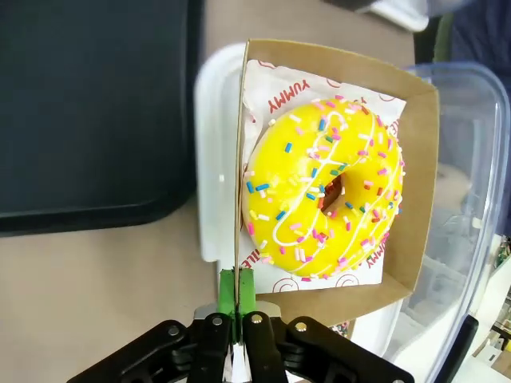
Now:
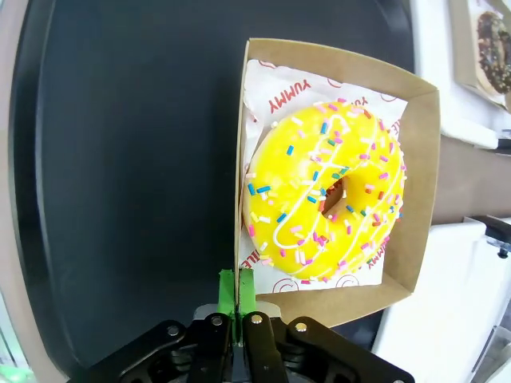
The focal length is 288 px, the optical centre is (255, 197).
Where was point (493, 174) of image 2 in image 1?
[357, 33]
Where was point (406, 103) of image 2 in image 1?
moved
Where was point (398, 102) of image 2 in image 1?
moved
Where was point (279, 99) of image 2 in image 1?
moved
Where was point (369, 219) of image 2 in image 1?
moved
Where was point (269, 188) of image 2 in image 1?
moved
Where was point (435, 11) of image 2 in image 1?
out of view
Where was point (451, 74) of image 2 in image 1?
out of view
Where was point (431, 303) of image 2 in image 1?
hidden
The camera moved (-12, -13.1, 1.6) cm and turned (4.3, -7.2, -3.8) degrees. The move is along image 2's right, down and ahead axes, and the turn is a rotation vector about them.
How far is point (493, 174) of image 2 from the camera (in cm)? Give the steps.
Same point in image 1: (357, 33)
Lens distortion: too large to triangulate
Depth: about 26.1 cm
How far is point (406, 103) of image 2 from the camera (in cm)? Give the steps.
Same point in image 1: it moved, so can't triangulate
Depth: about 14.8 cm
